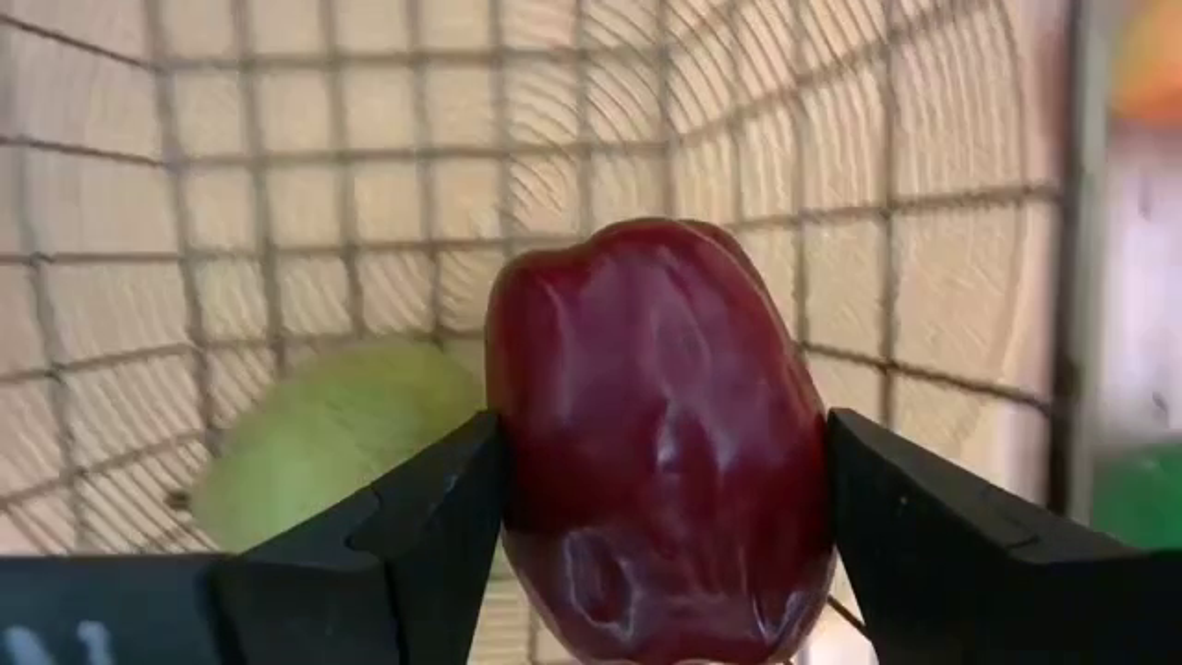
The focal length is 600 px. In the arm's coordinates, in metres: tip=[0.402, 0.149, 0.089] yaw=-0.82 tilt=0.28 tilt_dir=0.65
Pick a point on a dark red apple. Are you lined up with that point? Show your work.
Dark red apple: at (658, 435)
Going straight down, the gripper lands at: (652, 437)
Gap right in the image ≈ -0.001 m
Gap up in the image ≈ 0.005 m
Image right, in the arm's axes = (cos(yaw), sin(yaw)) = (cos(-0.82), sin(-0.82)) = (0.682, -0.731)
Image up, in the arm's axes = (-sin(yaw), cos(yaw)) = (0.731, 0.682)
Move = gap right × image right + gap up × image up = -0.001 × (0.682, -0.731) + 0.005 × (0.731, 0.682) = (0.003, 0.004) m
Target = tip + move = (0.402, 0.149) + (0.003, 0.004) = (0.405, 0.153) m
Length of the move = √(0.003² + 0.004²) = 0.005 m
Lined up (within 0.02 m)? 0.005 < 0.02, so yes
